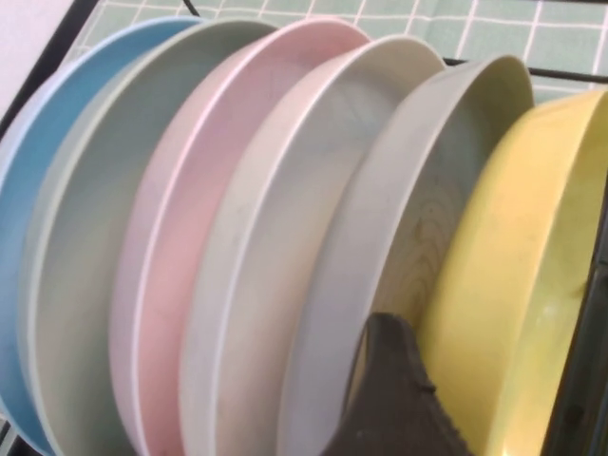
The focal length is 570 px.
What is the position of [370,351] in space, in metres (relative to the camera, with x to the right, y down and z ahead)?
(0.012, 0.019, 0.094)

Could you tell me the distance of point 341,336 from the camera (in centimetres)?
10.7

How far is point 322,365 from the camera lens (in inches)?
4.21

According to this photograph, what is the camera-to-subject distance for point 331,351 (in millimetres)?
107

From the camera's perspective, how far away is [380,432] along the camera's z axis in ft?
0.221

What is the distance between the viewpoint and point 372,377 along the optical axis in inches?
3.32

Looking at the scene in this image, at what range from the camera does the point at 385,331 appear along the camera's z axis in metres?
0.102

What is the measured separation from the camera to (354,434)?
0.067 metres

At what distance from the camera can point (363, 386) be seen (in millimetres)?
82

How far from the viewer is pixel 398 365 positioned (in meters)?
0.089
